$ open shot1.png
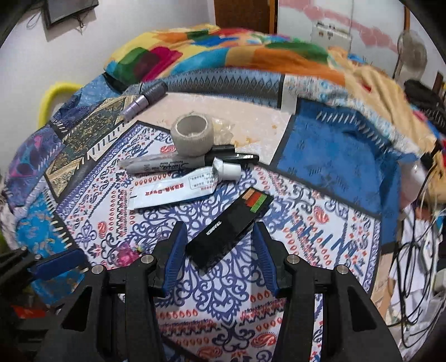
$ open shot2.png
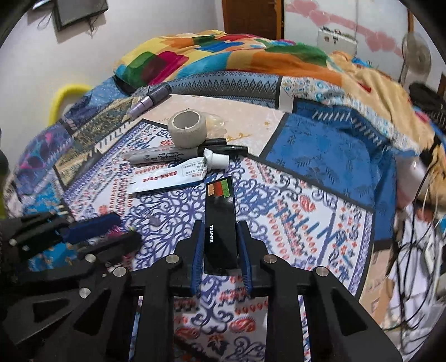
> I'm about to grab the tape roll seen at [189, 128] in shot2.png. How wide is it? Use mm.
36
